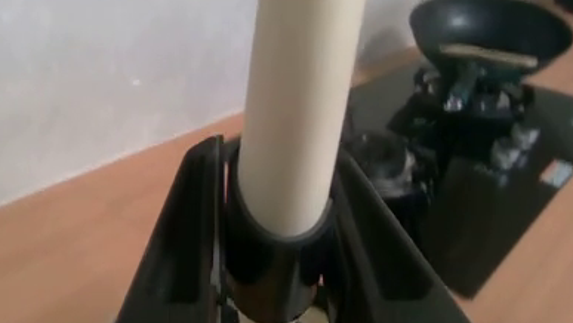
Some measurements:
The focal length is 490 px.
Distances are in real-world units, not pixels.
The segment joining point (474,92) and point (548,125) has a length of 18.2 centimetres.
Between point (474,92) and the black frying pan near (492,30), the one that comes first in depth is point (474,92).
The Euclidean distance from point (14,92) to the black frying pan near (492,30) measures 87.3 centimetres.
